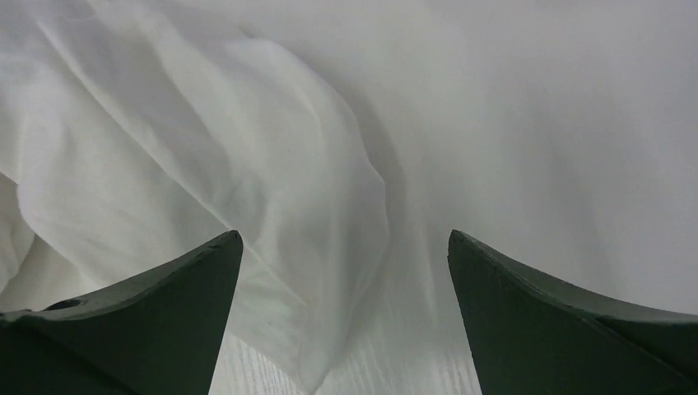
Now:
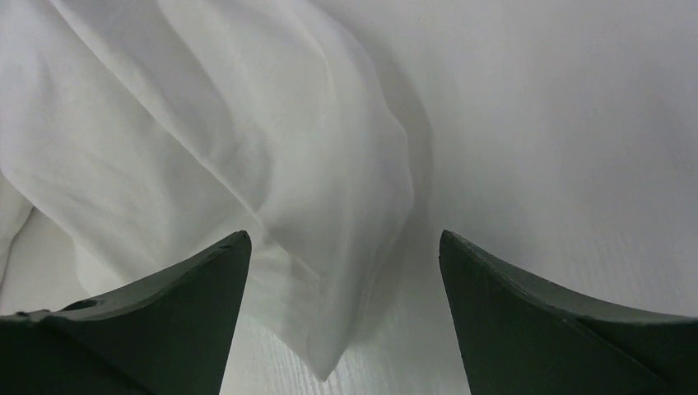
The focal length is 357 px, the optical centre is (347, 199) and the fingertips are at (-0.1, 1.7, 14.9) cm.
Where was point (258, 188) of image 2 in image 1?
[253, 225]
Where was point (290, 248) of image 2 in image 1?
[281, 277]
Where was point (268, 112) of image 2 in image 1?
[263, 159]
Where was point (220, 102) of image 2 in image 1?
[223, 152]
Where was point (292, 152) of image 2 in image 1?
[284, 193]
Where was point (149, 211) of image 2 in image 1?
[157, 247]
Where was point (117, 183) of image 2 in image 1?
[131, 224]
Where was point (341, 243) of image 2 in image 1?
[327, 272]
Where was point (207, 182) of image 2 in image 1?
[209, 224]
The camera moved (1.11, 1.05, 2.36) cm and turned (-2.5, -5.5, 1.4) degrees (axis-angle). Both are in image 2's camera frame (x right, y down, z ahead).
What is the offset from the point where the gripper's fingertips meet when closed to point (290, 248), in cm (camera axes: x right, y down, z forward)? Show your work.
In image 1: (281, 277)
Lens distortion: small
Without the rotation = (281, 277) rotated by (2.5, 5.5, -1.4) degrees = (318, 261)
Parallax in x = 318 - 290 = 28 px
Pixels from centre = 318 - 347 = -29 px
Depth = (focal length * move right - pixels from centre * move ahead) / parallax = (357 * 1.11 - (-29) * 2.36) / 28 = (396.27 - (-68.44)) / 28 = 464.71 / 28 = 16.6 cm
Right of the camera = (x - centre x) * depth / focal length = (290 - 347) * 16.6 / 357 = -2.7 cm
Down from the camera = (y - centre y) * depth / focal length = (248 - 199) * 16.6 / 357 = 2.3 cm
Offset = (right, down, depth) - fingertips = (-2.7, 2.3, 16.6) - (-0.1, 1.7, 14.9) = (-2.6, 0.6, 1.7) cm
If I closed now, would that point be between the fingertips? maybe
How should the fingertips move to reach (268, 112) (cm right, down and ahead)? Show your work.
In image 1: (263, 159)
Lens distortion: small
Without the rotation = (263, 159) rotated by (2.5, 5.5, -1.4) degrees = (297, 146)
Parallax in y = 146 - 112 = 34 px
Pixels from centre = 146 - 199 = -53 px
Depth = (focal length * move down - pixels from centre * move ahead) / parallax = (357 * 1.05 - (-53) * 2.36) / 34 = (374.85 - (-125.08)) / 34 = 499.93 / 34 = 14.7 cm
Right of the camera = (x - centre x) * depth / focal length = (268 - 347) * 14.7 / 357 = -3.3 cm
Down from the camera = (y - centre y) * depth / focal length = (112 - 199) * 14.7 / 357 = -3.6 cm
Offset = (right, down, depth) - fingertips = (-3.3, -3.6, 14.7) - (-0.1, 1.7, 14.9) = (-3.2, -5.3, -0.2) cm
If I closed now, would that point be between the fingertips? no
